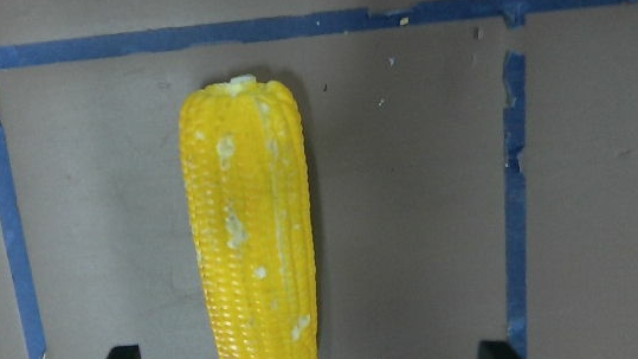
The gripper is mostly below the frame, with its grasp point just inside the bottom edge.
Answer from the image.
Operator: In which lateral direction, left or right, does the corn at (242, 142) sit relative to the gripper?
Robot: left
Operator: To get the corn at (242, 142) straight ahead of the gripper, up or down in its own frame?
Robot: up
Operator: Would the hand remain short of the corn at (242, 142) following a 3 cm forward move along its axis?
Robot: yes
